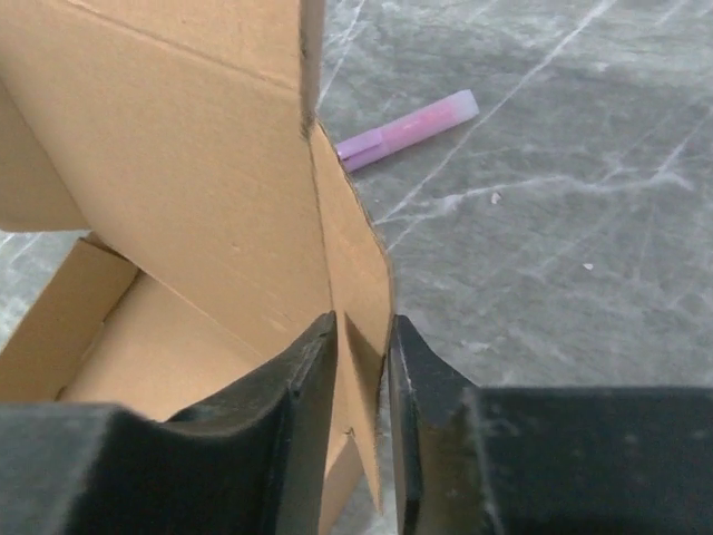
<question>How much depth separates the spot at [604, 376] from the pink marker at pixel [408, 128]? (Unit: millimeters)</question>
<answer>around 90 mm</answer>
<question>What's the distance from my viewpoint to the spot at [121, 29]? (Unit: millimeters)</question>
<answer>around 166 mm</answer>
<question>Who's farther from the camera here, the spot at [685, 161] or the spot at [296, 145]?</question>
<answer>the spot at [685, 161]</answer>
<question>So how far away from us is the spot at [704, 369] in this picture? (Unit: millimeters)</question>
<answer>around 252 mm</answer>
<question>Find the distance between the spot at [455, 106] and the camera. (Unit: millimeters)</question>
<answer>around 351 mm</answer>
